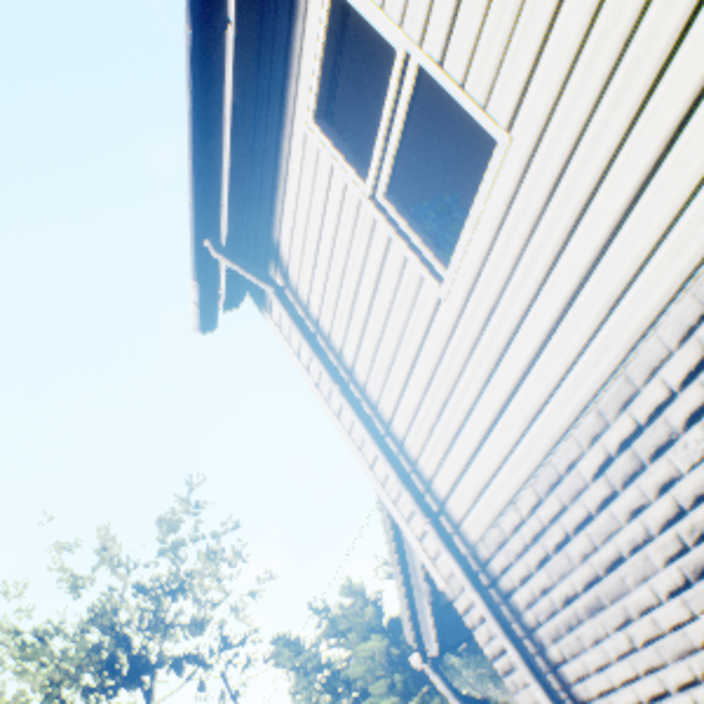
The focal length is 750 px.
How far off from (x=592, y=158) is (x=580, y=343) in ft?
2.59

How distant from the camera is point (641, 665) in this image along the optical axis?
3815 millimetres

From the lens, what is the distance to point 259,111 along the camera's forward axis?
17.8 feet

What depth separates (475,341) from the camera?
413cm

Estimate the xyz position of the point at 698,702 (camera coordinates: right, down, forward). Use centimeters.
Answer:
(155, 162, 356)

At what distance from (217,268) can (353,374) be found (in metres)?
1.83

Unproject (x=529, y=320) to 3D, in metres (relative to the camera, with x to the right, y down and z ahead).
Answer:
(0.79, -0.12, 3.72)

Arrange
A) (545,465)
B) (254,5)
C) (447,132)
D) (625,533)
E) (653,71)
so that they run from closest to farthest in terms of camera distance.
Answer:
1. (653,71)
2. (625,533)
3. (545,465)
4. (254,5)
5. (447,132)

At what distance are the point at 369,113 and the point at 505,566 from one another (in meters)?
3.62

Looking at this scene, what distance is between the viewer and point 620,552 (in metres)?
3.69

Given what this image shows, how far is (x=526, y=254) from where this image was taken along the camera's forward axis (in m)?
3.59

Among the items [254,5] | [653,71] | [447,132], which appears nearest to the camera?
[653,71]

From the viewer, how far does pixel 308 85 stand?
471 centimetres

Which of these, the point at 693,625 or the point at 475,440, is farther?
the point at 475,440

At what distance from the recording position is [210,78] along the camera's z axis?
511 cm

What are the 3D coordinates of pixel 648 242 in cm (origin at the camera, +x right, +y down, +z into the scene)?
(105, -38, 302)

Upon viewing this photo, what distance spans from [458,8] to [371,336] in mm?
2140

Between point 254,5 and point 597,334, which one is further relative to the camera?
point 254,5

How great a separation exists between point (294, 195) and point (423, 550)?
8.80 feet

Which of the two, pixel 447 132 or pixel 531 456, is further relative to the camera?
pixel 447 132

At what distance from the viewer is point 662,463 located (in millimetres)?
3296

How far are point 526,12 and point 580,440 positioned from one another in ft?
5.97

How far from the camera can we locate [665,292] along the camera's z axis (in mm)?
3028
